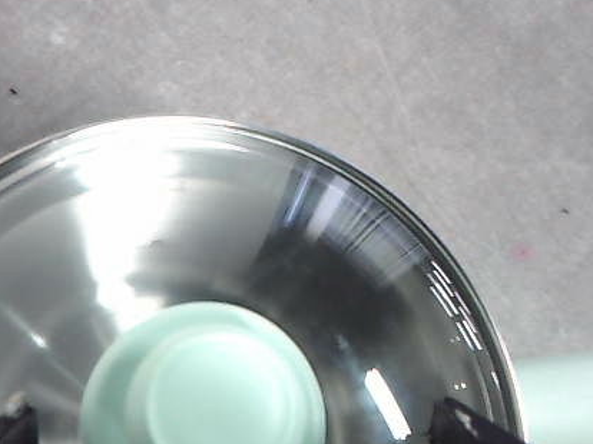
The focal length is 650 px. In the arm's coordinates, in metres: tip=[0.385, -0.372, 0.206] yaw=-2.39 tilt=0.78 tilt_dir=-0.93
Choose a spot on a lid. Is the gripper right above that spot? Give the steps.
Lid: pixel (23, 287)
Where the gripper would land: (242, 421)
Offset right in the picture ≈ -0.049 m
Offset up in the picture ≈ 0.037 m
Picture right, in the arm's axes = (cos(yaw), sin(yaw)) = (cos(-2.39), sin(-2.39)) = (-0.731, -0.683)
Picture up, in the arm's axes = (-sin(yaw), cos(yaw)) = (0.683, -0.731)
Move = offset right × picture right + offset up × picture up = -0.049 × (-0.731, -0.683) + 0.037 × (0.683, -0.731) = (0.061, 0.006) m
Target = tip + move = (0.385, -0.372) + (0.061, 0.006) = (0.446, -0.366) m
Length of the move = √(0.061² + 0.006²) = 0.061 m
Lined up (within 0.02 m)? 0.061 ≥ 0.02, so no
